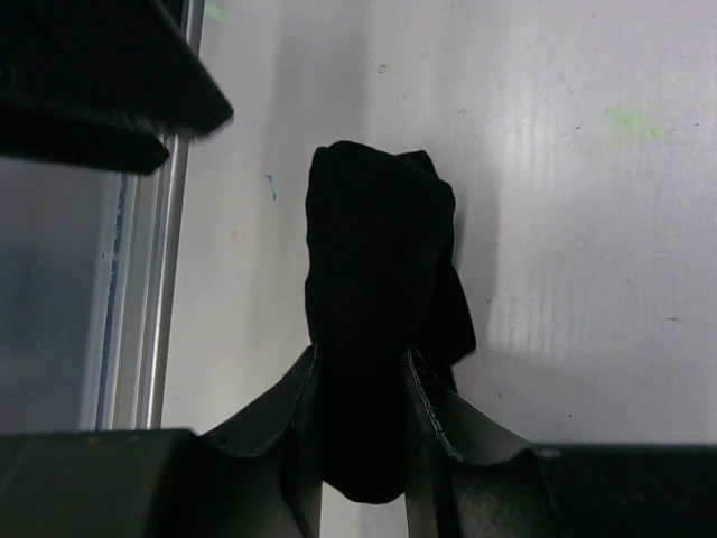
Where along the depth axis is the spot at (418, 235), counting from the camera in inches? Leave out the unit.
5.3
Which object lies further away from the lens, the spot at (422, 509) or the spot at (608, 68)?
spot at (608, 68)
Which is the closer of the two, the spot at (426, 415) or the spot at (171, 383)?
spot at (426, 415)
